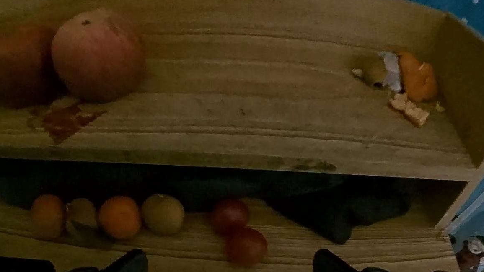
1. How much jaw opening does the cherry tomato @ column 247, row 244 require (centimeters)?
2.6 cm
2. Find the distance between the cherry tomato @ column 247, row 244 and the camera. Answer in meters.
0.187 m
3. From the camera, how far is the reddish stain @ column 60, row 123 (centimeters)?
18.6 cm
